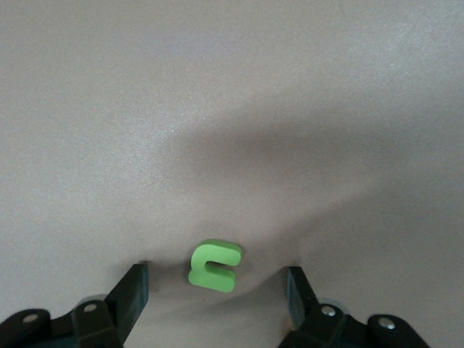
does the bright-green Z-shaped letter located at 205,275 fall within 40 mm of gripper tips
Yes.
